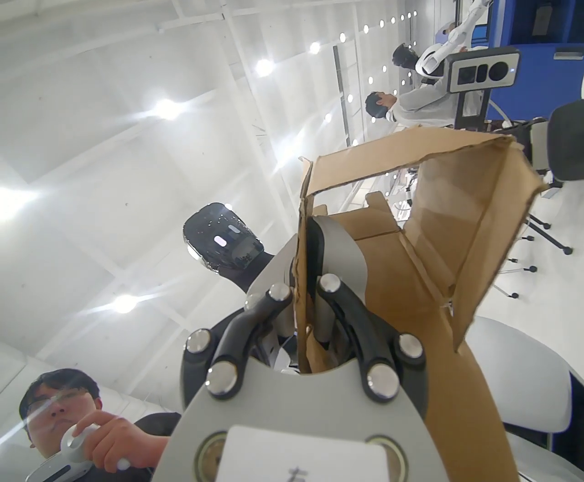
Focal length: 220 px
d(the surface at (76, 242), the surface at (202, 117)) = 8.8 ft
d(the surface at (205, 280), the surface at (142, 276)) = 3.5 ft
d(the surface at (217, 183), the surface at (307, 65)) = 11.0 ft
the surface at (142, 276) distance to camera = 11.4 ft
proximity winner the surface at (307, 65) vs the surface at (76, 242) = The surface at (76, 242)
